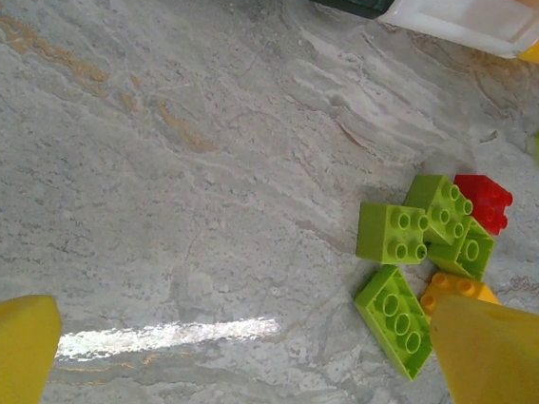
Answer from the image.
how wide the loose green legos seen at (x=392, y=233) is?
About 0.037 meters across.

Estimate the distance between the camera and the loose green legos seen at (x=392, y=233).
About 0.198 meters from the camera.

